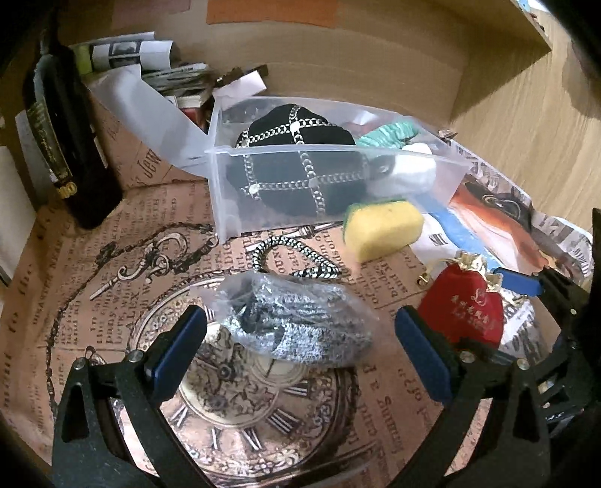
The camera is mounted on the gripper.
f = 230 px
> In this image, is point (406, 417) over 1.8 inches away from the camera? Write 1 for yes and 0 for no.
1
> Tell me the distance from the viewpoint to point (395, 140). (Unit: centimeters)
In camera coordinates, point (395, 140) has a depth of 20.2 centimeters.
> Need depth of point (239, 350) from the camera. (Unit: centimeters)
Relative to the camera, point (239, 350) sits at a depth of 11.6 centimeters.
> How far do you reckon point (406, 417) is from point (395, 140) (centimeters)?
Measured in 3D, the distance from point (406, 417) to point (395, 140) is 23.2 centimeters.
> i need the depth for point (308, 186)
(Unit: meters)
Looking through the camera, point (308, 186) is about 0.161 meters away.
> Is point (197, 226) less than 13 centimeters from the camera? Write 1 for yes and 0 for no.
0
